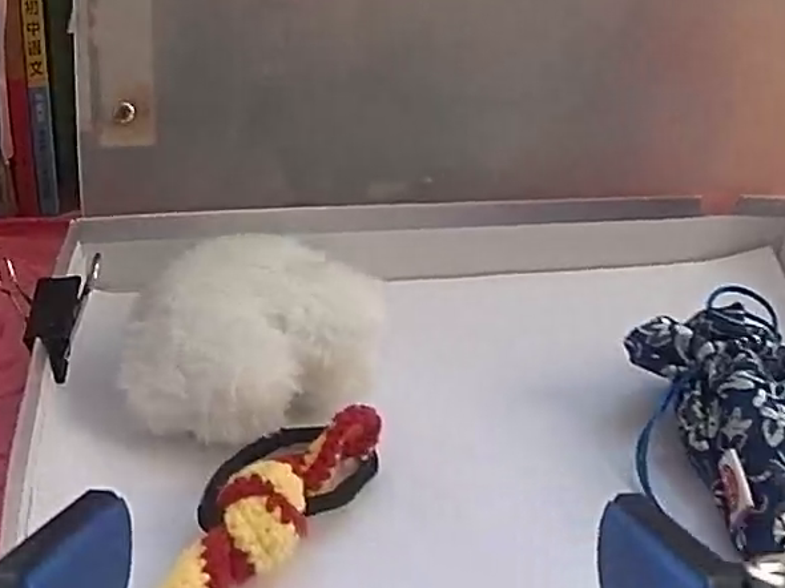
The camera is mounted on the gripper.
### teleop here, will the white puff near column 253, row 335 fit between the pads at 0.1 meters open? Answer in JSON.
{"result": true}

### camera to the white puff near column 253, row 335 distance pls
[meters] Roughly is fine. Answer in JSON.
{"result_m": 0.31}

